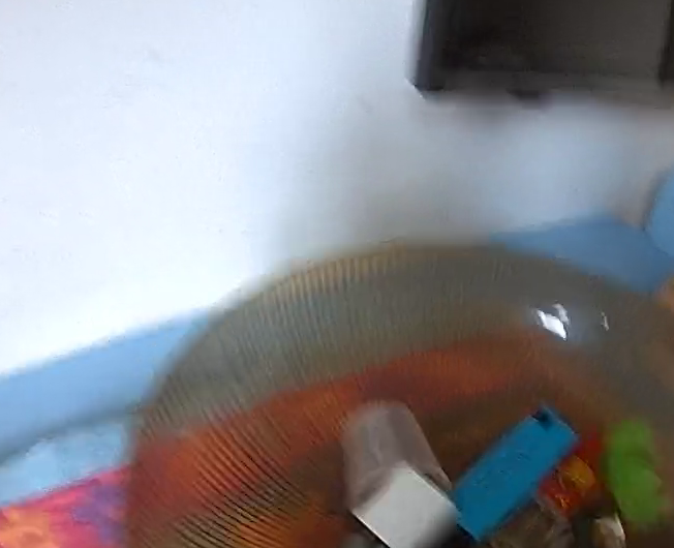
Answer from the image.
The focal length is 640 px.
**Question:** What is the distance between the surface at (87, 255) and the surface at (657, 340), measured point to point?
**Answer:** 11.2 in

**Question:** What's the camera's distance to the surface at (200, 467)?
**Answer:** 8.4 in

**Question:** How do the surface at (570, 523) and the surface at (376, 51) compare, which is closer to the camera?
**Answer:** the surface at (570, 523)

